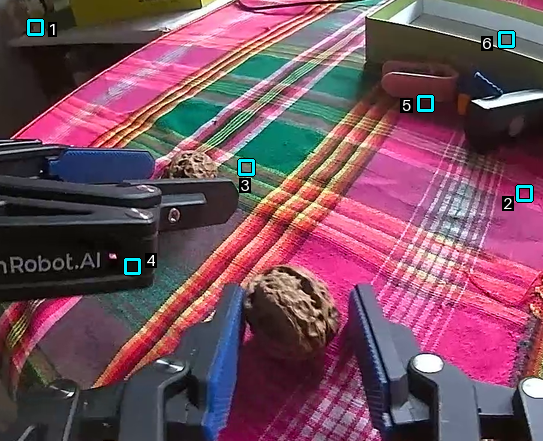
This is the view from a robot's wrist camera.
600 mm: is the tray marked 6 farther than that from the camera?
No.
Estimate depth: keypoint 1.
It's 672 mm away.
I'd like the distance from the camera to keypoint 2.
Roughly 147 mm.
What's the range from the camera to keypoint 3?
Its depth is about 189 mm.
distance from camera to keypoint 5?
Maybe 205 mm.
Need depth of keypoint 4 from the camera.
Around 87 mm.
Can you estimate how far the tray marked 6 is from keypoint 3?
It comes to 276 mm.
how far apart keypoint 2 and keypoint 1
Best guess: 986 mm.
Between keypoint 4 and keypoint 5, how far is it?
About 193 mm, straight-line.
